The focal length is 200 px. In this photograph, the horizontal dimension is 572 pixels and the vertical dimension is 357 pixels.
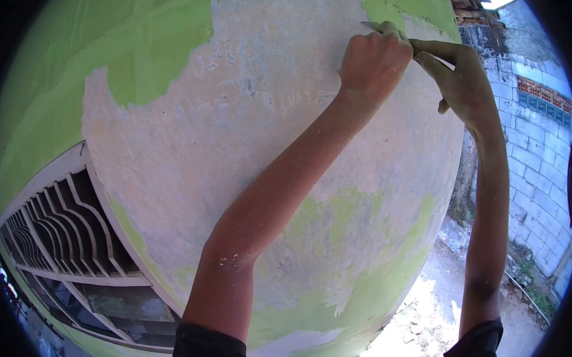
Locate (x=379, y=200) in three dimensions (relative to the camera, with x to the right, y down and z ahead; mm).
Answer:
(188, 44, 359)

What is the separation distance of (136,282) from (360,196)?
53.8 cm

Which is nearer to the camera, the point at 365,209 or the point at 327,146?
the point at 327,146

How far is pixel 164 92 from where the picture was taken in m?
0.190

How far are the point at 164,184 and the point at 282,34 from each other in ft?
0.846

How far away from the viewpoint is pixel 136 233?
0.245m

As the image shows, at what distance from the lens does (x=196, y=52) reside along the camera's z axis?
18.2cm

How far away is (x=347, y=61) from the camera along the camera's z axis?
0.618 feet

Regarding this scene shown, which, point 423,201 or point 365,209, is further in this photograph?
point 423,201

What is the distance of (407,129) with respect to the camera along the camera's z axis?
1.017ft

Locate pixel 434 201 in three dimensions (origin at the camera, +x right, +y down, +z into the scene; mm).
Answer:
(423, 63, 434)

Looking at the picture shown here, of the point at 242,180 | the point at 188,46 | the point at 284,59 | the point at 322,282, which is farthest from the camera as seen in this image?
the point at 322,282

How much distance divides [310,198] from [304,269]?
6.75 inches

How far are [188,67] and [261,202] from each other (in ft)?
0.613

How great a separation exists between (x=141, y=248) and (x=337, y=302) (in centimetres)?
53.2

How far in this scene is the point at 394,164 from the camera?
13.16 inches

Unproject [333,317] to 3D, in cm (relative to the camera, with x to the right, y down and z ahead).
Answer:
(16.7, 47.9, 53.4)

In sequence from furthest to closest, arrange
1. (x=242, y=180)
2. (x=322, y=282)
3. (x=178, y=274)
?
(x=322, y=282)
(x=178, y=274)
(x=242, y=180)

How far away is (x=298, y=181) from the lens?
0.208 meters

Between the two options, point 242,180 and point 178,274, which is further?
point 178,274

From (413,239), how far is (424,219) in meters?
0.072

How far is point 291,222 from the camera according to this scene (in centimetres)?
31.9

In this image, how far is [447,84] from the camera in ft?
0.413
